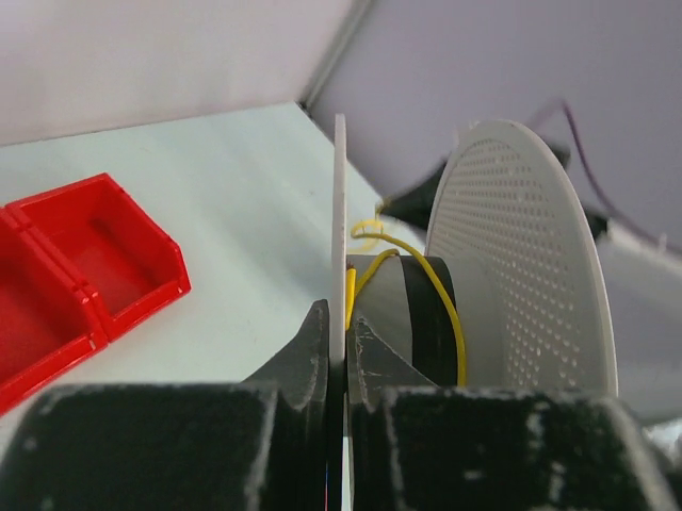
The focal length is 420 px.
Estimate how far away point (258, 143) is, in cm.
84.5
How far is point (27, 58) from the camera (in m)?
0.504
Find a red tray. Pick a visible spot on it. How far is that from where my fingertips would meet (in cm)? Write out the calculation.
Where the fingertips would meet: at (339, 308), depth ≈ 14.9 cm
Red tray: at (86, 234), depth ≈ 55.1 cm
Forward = object depth − fingertip depth = 55.1 − 14.9 = 40.2 cm
Right of the fingertips ≈ -34.2 cm
Down from the fingertips ≈ -5.0 cm
Straight-line distance = √(forward² + right² + down²) = √(40.2² + (-34.2)² + (-5.0)²) = 53.0 cm
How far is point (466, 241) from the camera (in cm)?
18.5
